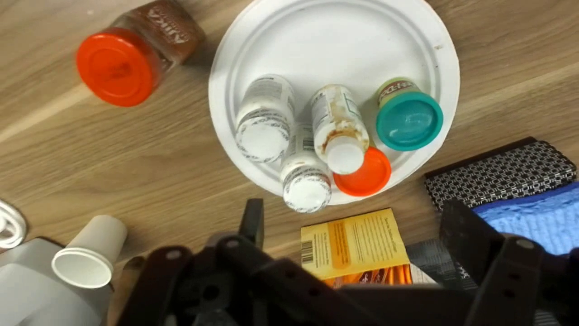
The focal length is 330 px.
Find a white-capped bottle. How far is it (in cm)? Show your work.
Location: (266, 110)
Endpoints: (239, 111), (292, 125)
Apparent span = sqrt((292 - 239)^2 + (125 - 111)^2) = 55 px
Actual span: about 4.2 cm
Depth = focal length * actual span / apparent span = 330 * 4.2 / 55 = 25.2 cm
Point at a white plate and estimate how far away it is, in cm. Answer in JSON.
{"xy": [354, 43], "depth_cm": 28.0}
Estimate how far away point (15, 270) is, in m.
0.392
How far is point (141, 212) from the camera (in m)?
0.402
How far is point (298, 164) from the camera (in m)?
0.274
